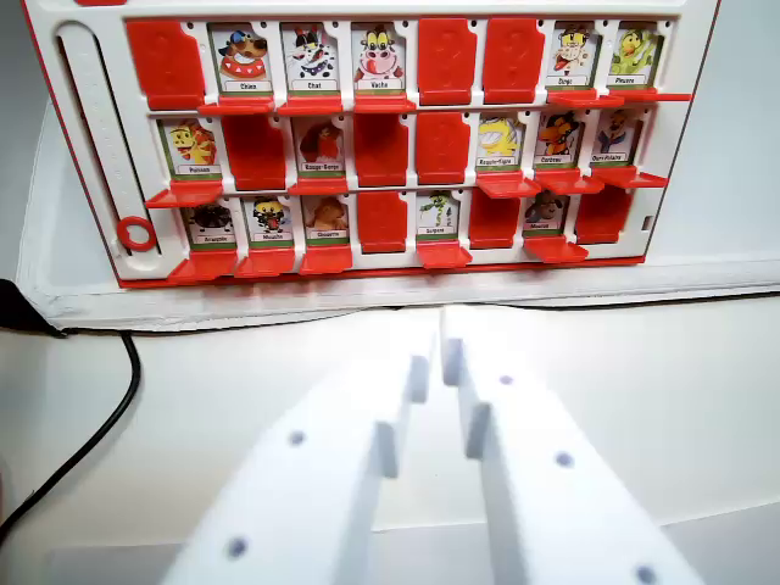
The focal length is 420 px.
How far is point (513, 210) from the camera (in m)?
0.241
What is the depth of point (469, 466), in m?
0.241
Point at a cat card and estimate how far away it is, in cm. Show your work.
Pixel: (313, 59)
Edge pixels: (286, 61), (337, 58)
Size in the image = sqrt((337 - 286)^2 + (61 - 58)^2) = 51 px
Real size: about 2.4 cm
Depth = focal length * real size / size in the image = 420 * 2.4 / 51 = 19.8 cm
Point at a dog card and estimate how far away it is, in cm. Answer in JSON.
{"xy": [245, 59], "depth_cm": 19.8}
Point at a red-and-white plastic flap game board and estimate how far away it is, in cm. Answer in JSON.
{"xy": [402, 262], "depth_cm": 25.0}
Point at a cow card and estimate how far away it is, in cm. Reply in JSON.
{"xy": [379, 57], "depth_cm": 20.2}
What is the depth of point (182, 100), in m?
0.201
